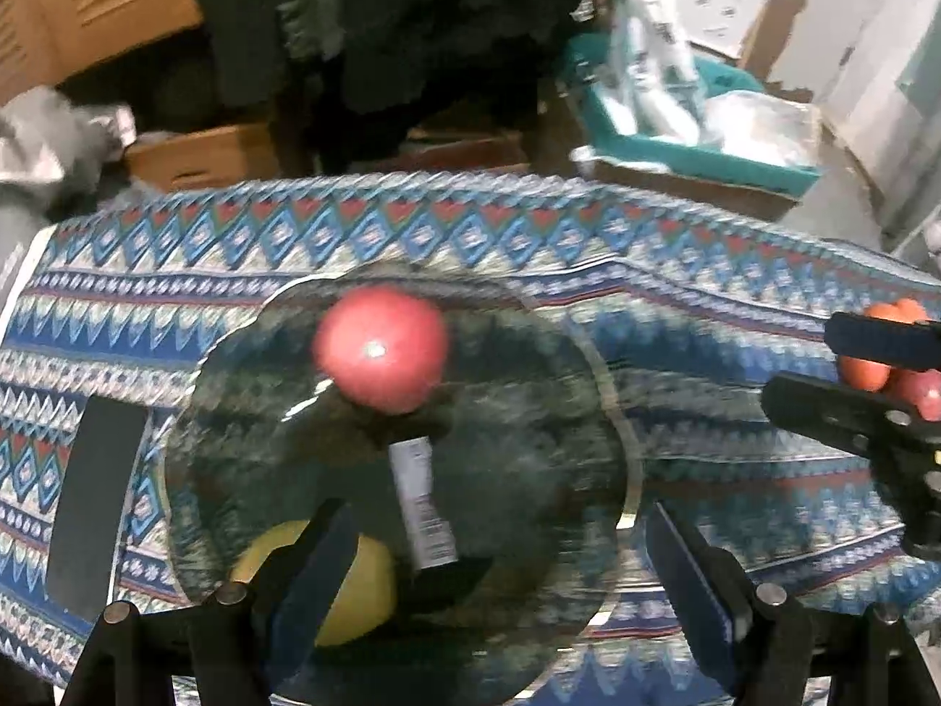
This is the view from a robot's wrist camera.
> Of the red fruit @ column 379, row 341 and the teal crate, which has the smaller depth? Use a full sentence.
In the depth comparison of the red fruit @ column 379, row 341 and the teal crate, the closer one is the red fruit.
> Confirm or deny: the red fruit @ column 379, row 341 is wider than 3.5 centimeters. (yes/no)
Yes
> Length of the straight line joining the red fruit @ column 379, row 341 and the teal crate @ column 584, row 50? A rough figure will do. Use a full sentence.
The estimated distance from the teal crate @ column 584, row 50 to the red fruit @ column 379, row 341 is 53 centimeters.
